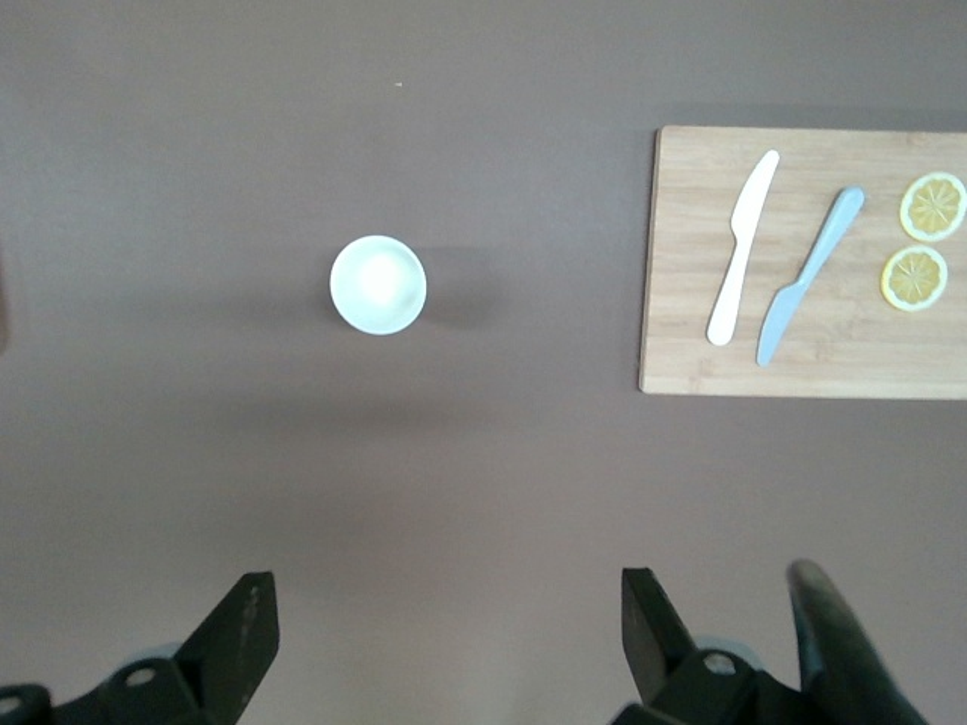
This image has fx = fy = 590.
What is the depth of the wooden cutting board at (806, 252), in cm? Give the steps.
Physical size: about 23.7 cm
Edges: (803, 396), (809, 131)
Size in pixels = sqrt((809 - 803)^2 + (396 - 131)^2) = 265 px
Distance = focal length * physical size / size in pixels = 590 * 23.7 / 265 = 52.8 cm
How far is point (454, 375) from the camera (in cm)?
55.7
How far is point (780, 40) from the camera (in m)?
0.498
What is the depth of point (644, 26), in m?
0.496
